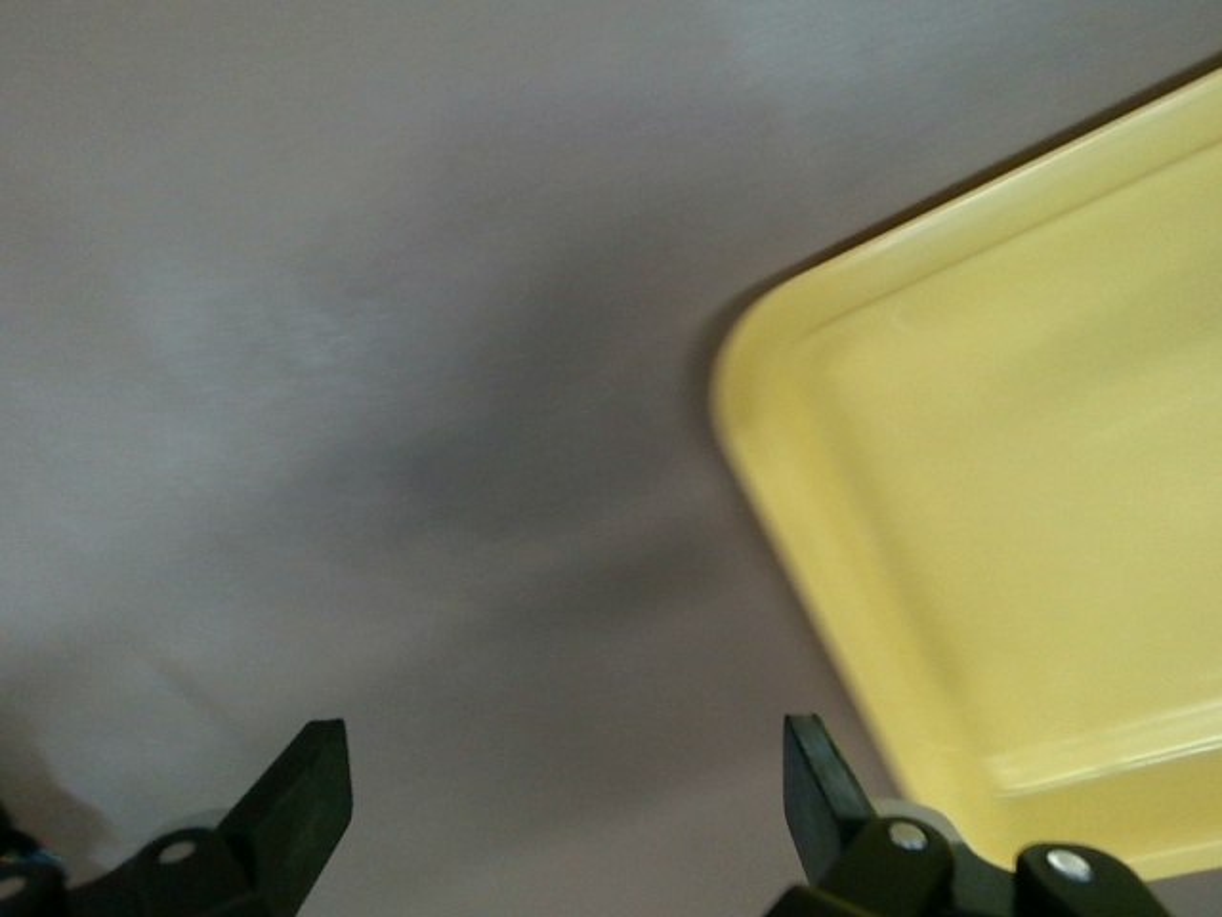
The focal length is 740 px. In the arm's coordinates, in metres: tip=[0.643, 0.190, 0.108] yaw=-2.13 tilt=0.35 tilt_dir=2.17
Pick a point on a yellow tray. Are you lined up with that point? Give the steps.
Yellow tray: at (1032, 537)
Spot straight below the gripper: (626, 500)
Error right in the image ≈ 0.140 m
Error up in the image ≈ -0.008 m
Image right, in the arm's axes = (cos(yaw), sin(yaw)) = (cos(-2.13), sin(-2.13)) = (-0.531, -0.848)
Image up, in the arm's axes = (-sin(yaw), cos(yaw)) = (0.848, -0.531)
Move = error right × image right + error up × image up = 0.140 × (-0.531, -0.848) + (-0.008) × (0.848, -0.531) = (-0.081, -0.114) m
Target = tip + move = (0.643, 0.190) + (-0.081, -0.114) = (0.562, 0.076) m
Distance to move = √((-0.081)² + (-0.114)²) = 0.140 m
Lined up (within 0.02 m)? 0.140 ≥ 0.02, so no
